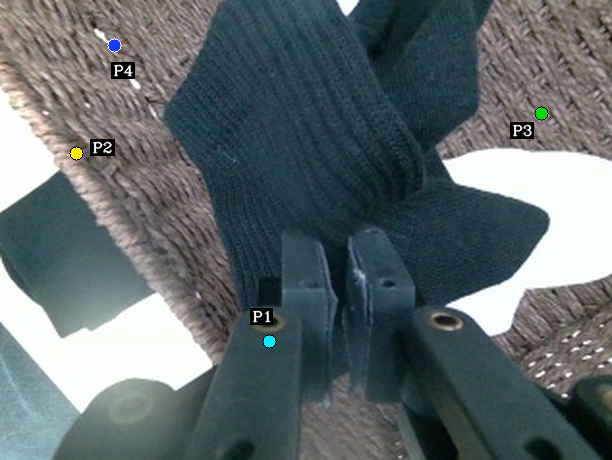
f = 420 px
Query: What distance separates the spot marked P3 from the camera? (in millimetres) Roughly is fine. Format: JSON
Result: {"answer_mm": 234}
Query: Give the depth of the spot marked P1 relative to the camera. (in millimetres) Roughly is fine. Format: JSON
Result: {"answer_mm": 67}
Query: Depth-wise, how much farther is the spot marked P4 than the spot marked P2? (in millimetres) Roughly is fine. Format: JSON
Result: {"answer_mm": 93}
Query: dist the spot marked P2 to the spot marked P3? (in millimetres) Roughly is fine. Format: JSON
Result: {"answer_mm": 232}
